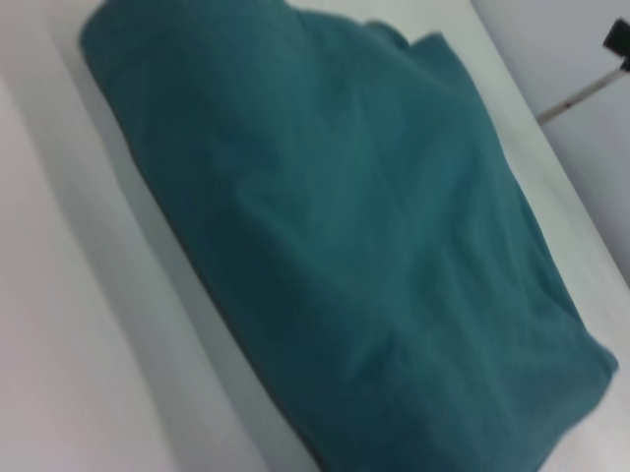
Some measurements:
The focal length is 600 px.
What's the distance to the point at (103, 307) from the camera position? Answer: 17 centimetres
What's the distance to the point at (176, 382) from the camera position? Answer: 18 centimetres
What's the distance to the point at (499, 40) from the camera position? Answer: 71 centimetres
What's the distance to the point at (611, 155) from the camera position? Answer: 67 centimetres
